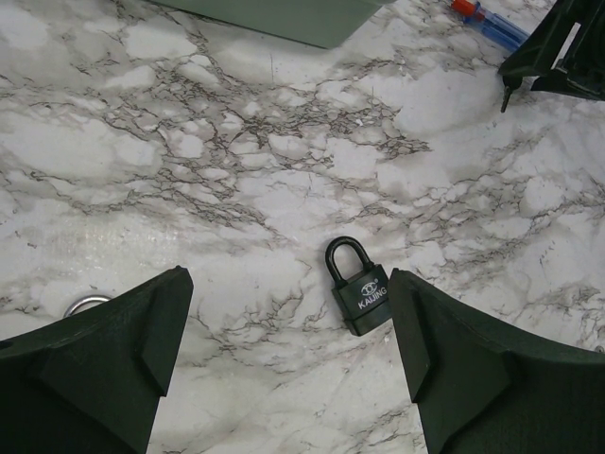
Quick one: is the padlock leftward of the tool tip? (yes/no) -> no
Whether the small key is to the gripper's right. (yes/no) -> yes
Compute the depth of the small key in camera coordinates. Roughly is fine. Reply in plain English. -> Roughly 45 centimetres from the viewpoint.
